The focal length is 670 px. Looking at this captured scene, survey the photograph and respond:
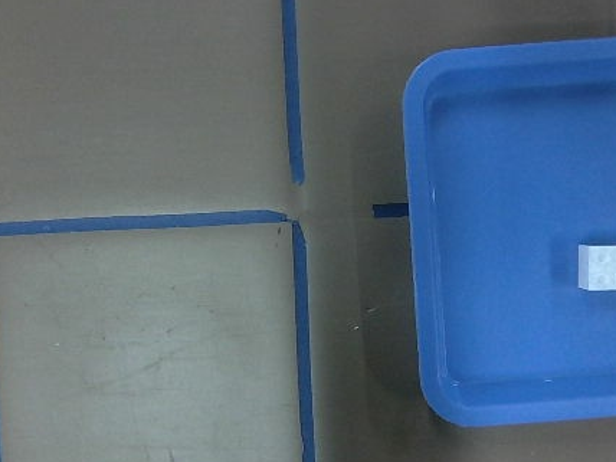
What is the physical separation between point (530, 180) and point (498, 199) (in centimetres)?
2.7

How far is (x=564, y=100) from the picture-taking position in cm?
50.0

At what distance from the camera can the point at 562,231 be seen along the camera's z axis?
505 mm

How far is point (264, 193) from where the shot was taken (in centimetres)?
50.4

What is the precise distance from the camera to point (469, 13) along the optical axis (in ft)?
1.641

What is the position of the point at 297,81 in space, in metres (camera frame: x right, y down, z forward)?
(-0.008, -0.111, 0.501)

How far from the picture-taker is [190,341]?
0.506 metres

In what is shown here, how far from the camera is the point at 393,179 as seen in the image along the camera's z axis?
1.653ft

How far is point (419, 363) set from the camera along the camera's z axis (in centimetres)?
47.8

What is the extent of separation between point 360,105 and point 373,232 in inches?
3.74

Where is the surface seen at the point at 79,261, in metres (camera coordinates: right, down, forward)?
(-0.173, 0.023, 0.503)

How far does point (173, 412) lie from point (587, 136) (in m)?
0.375

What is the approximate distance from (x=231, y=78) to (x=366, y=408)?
0.270 metres

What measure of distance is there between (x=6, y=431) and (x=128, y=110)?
0.868 ft

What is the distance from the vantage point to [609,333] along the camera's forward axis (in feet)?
1.667

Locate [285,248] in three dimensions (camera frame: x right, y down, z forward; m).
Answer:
(-0.017, 0.013, 0.505)

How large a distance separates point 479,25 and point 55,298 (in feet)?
1.242

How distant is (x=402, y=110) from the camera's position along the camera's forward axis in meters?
0.502
